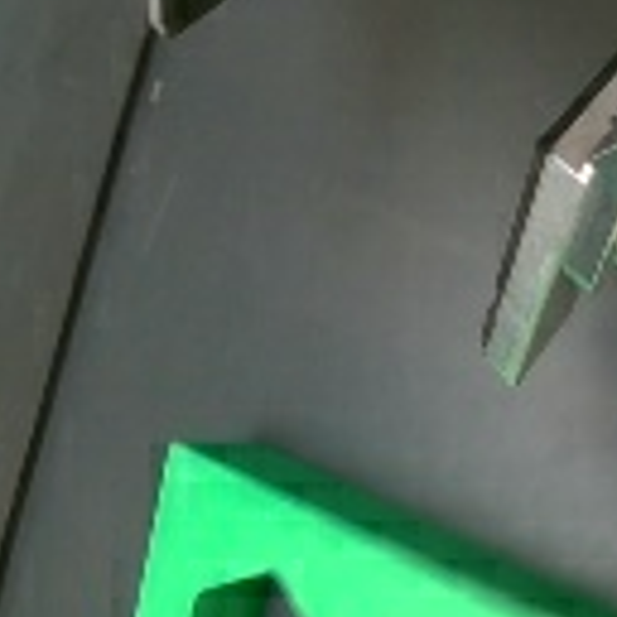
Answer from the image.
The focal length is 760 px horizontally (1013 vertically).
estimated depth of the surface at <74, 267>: 31.1 cm
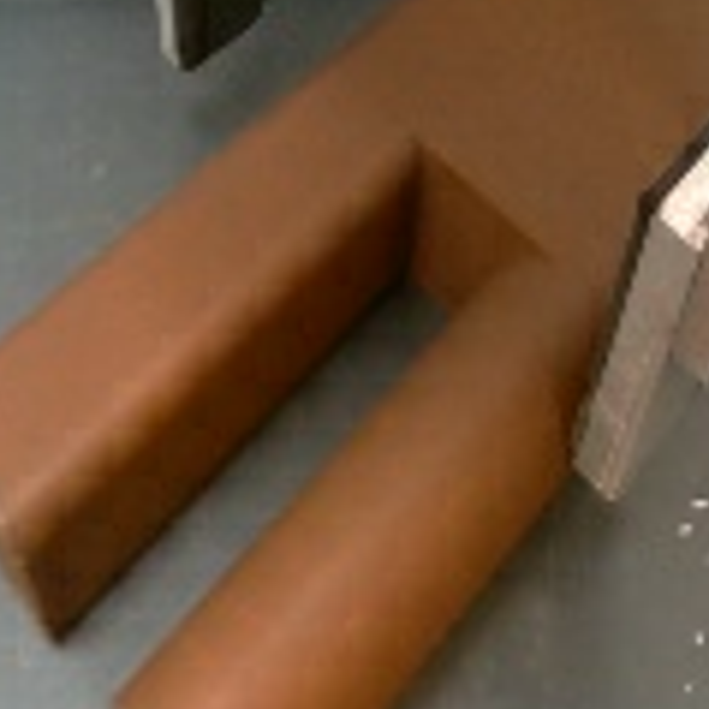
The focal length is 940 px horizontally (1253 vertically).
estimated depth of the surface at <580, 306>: 13.5 cm
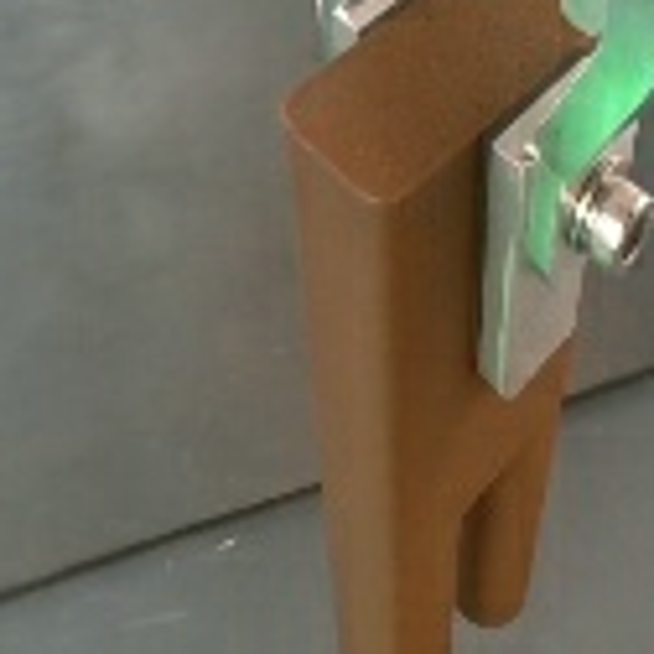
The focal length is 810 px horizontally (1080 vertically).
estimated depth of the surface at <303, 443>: 37.7 cm
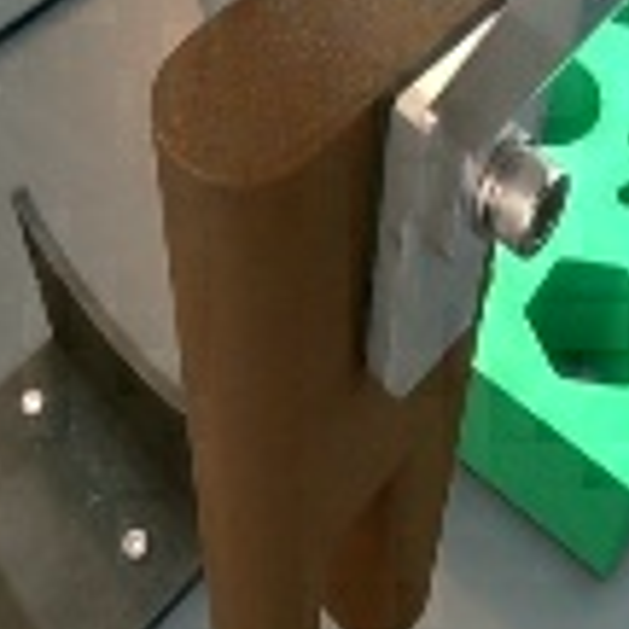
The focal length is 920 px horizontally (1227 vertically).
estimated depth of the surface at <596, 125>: 42.2 cm
